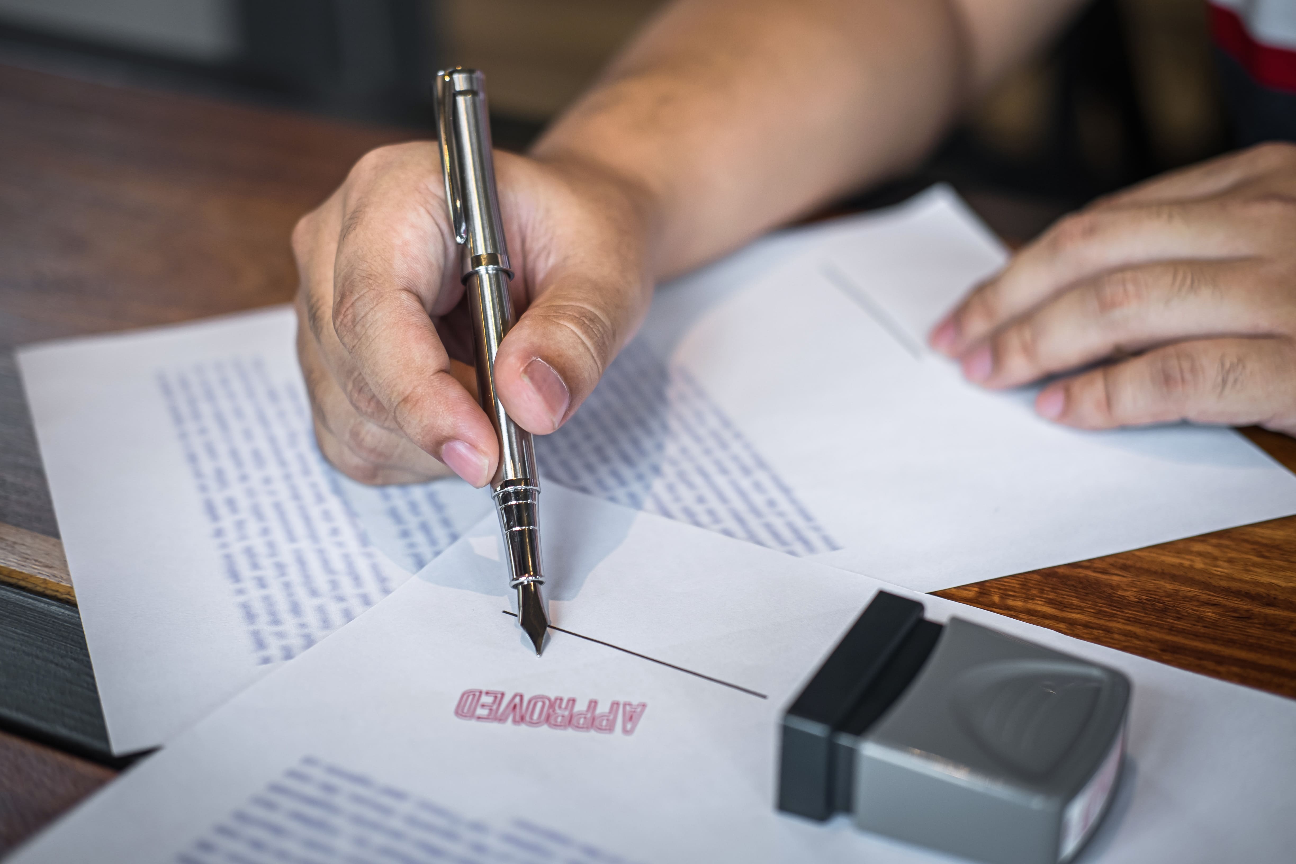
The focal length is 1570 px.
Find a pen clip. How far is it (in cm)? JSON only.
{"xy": [450, 153], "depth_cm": 31.7}
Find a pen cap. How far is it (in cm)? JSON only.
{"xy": [469, 166], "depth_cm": 31.5}
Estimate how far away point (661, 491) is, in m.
0.319
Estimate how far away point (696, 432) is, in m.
0.340
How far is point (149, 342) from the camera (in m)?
0.373
